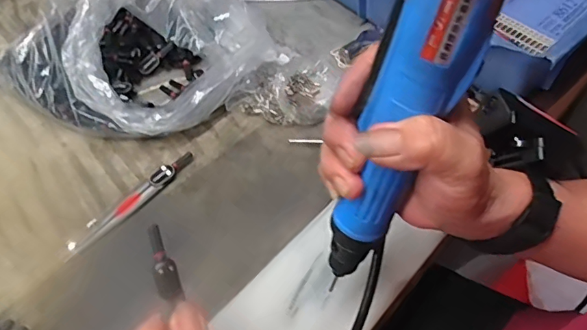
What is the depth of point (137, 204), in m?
0.39
